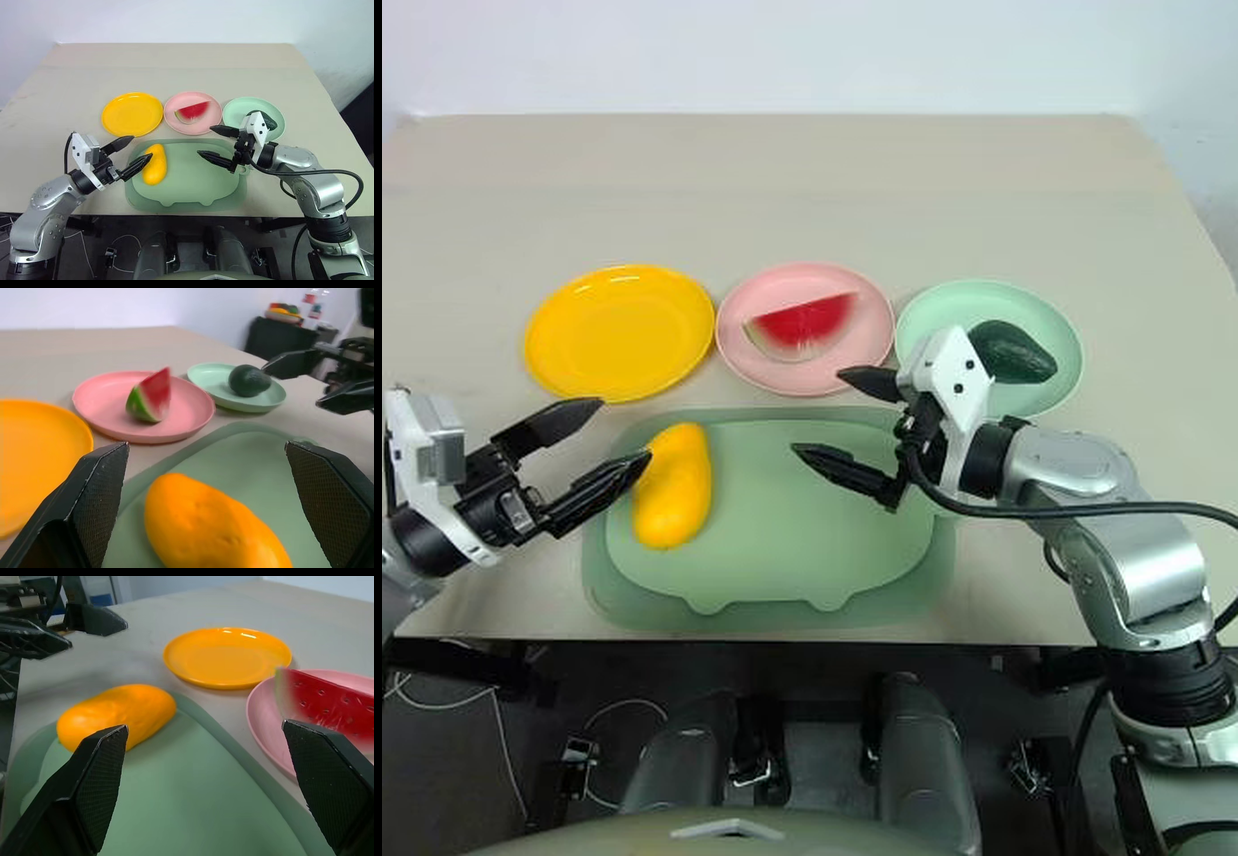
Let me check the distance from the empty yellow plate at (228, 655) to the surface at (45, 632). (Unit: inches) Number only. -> 11.1
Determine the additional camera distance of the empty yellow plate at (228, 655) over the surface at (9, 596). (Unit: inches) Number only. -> 7.9
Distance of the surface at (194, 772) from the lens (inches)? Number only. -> 8.1
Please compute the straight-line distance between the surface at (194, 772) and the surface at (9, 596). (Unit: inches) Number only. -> 8.1
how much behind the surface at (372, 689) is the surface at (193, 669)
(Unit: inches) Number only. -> 3.4
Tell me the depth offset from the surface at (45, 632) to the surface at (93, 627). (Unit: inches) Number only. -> 3.3
